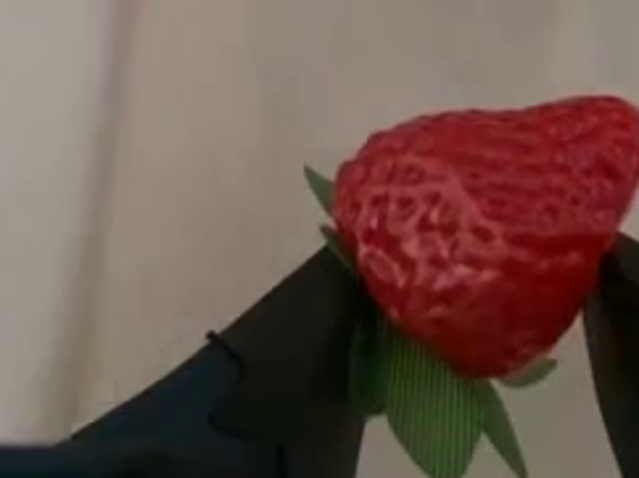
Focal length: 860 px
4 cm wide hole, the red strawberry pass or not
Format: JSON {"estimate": true}
